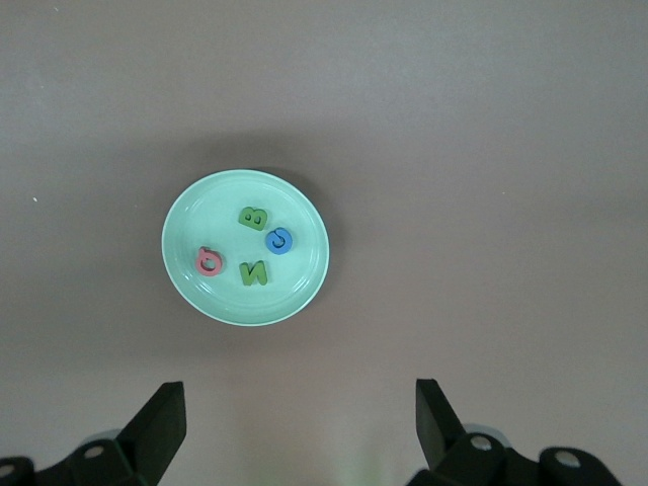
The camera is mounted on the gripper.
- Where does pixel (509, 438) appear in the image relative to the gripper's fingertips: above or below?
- Below.
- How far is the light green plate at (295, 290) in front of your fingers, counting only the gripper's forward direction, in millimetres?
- 336 mm.
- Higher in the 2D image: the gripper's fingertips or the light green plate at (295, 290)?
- The light green plate at (295, 290).
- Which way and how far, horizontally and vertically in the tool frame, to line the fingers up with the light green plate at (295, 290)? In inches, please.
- 1.0 in left, 1.5 in down.
